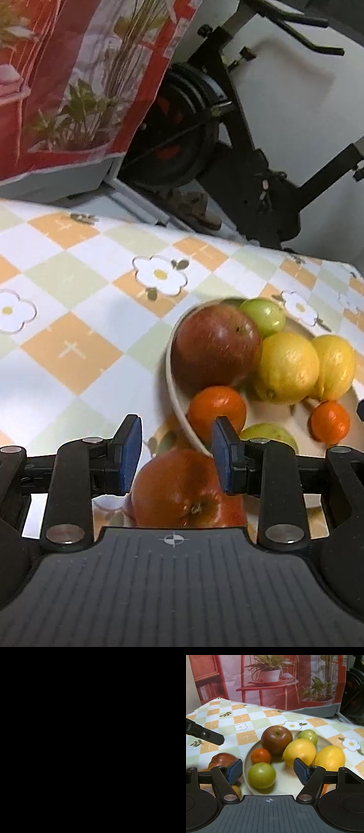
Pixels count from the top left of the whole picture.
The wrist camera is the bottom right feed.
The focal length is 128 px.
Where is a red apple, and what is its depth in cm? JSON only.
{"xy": [276, 739], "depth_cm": 24.5}
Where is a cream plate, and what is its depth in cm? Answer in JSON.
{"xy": [287, 775], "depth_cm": 23.1}
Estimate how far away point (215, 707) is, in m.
0.54
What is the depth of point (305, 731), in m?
0.27
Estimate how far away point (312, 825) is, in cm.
3.8
